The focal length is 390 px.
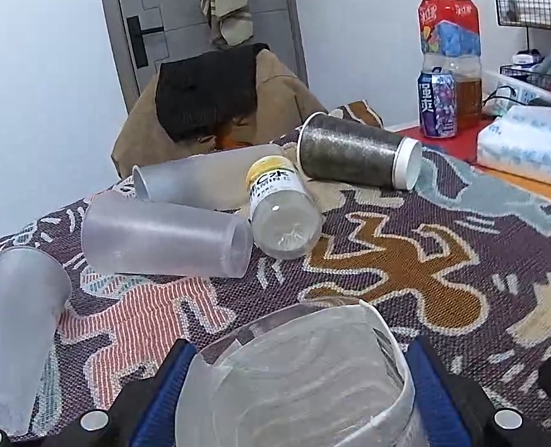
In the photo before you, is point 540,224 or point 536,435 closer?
point 536,435

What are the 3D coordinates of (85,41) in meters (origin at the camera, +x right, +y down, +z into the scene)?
(-0.821, -0.785, 1.392)

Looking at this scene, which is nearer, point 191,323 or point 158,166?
point 191,323

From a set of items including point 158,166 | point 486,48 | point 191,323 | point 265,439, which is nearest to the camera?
point 265,439

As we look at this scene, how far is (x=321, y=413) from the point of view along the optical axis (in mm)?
125

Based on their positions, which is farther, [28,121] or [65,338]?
[28,121]

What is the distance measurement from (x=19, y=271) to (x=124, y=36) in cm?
150.6

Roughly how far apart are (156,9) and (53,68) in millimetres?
508

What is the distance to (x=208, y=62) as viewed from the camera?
99.2 centimetres

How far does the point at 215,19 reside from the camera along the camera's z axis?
4.880 ft

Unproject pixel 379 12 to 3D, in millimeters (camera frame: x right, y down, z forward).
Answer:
(372, -789, 1253)

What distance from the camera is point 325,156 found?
0.453 meters

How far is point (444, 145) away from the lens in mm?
568

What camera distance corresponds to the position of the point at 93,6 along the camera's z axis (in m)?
1.342

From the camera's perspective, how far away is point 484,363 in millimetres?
212

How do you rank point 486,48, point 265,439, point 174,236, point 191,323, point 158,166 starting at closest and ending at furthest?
point 265,439
point 191,323
point 174,236
point 158,166
point 486,48

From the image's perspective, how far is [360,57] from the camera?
1.470m

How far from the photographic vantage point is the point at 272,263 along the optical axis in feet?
1.177

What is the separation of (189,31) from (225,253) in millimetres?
1568

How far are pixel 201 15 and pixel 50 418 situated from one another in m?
1.721

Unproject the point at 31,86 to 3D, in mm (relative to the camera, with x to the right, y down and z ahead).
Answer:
(-1056, -600, 1357)

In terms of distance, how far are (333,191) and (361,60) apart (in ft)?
3.998

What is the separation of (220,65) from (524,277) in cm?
92.2
